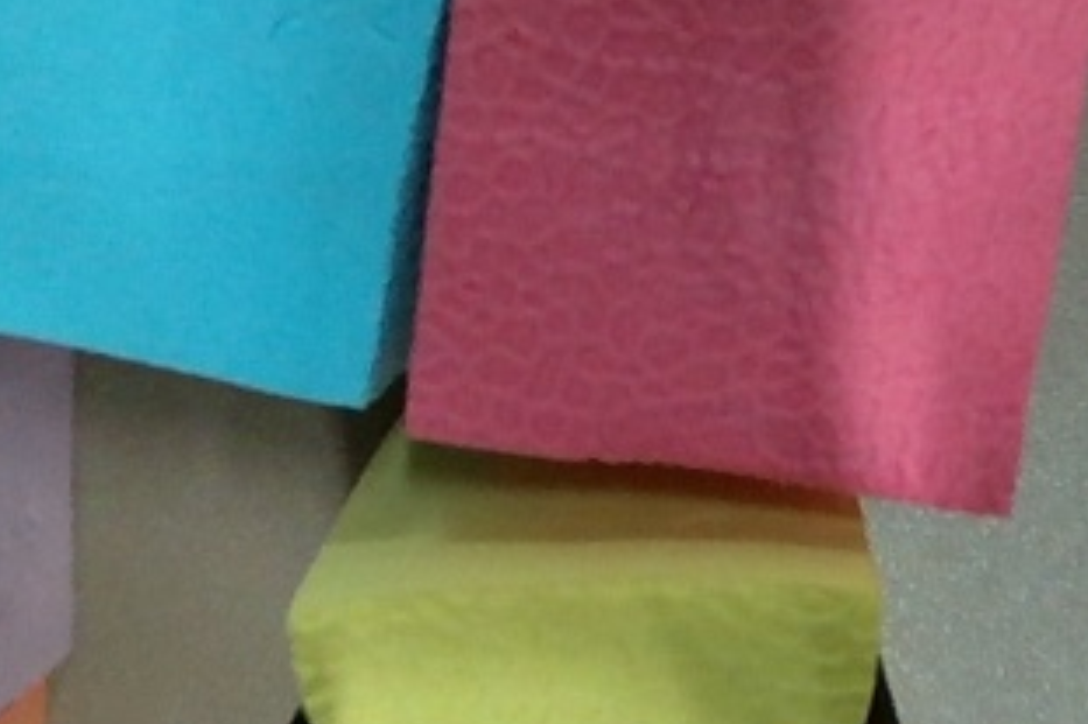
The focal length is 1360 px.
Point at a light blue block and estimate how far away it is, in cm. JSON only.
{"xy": [113, 92], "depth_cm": 12.9}
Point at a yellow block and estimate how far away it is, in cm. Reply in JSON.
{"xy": [589, 680], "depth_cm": 12.7}
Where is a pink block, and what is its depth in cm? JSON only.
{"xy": [760, 127], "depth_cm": 12.7}
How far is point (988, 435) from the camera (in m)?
0.130
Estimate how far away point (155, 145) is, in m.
0.129
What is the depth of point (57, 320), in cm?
13.1
